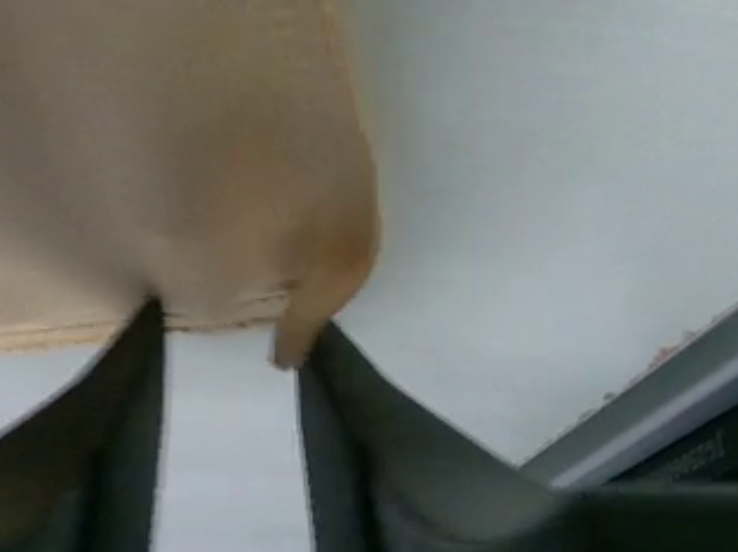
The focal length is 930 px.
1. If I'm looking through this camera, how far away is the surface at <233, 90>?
roughly 9.5 cm
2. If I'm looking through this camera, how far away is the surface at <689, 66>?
roughly 9.7 cm
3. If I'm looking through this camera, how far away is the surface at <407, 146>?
roughly 10.8 cm
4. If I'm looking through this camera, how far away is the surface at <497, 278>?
roughly 13.8 cm
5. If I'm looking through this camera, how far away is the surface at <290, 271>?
roughly 13.1 cm
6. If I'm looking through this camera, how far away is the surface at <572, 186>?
roughly 11.7 cm
